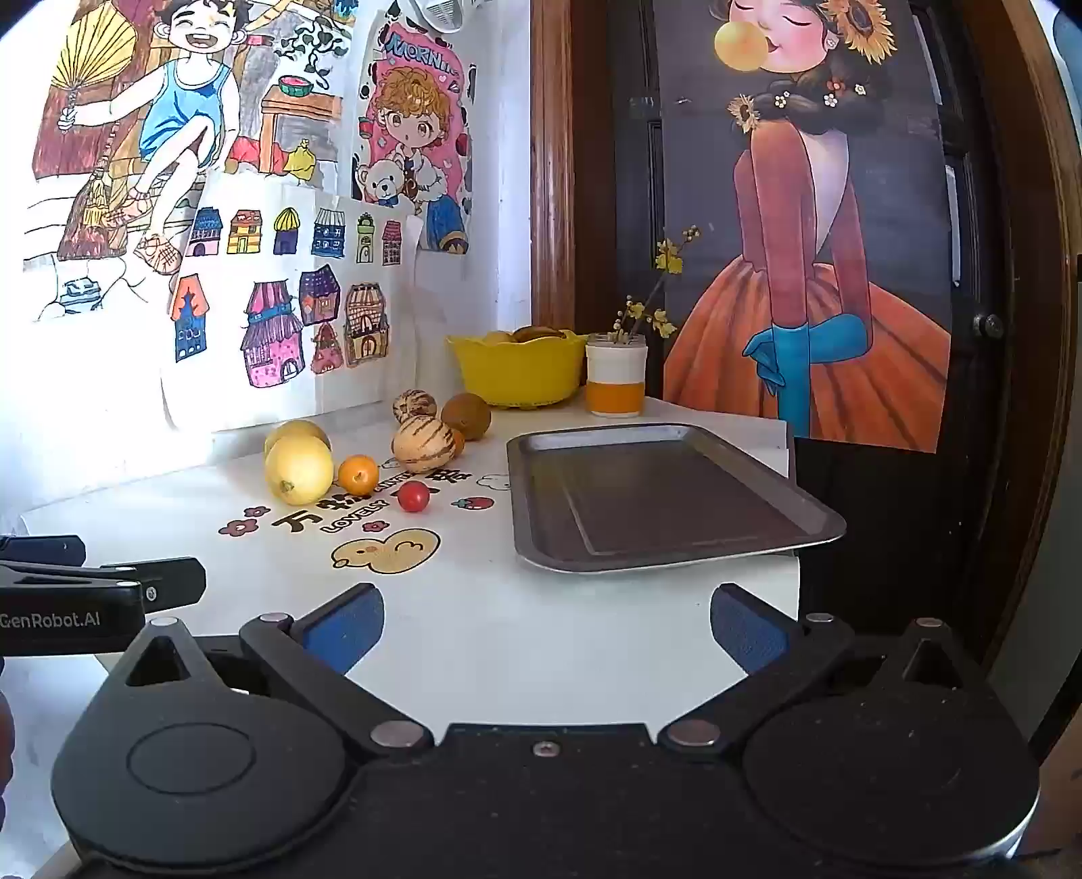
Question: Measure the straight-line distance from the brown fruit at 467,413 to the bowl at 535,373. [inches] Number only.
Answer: 6.4

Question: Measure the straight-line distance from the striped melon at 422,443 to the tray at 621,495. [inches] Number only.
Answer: 6.8

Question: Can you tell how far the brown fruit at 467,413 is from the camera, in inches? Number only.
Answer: 21.1

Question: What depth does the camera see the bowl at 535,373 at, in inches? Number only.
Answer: 26.2

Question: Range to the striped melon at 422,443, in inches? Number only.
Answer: 16.7

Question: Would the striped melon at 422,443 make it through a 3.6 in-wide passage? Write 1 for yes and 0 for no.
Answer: 1

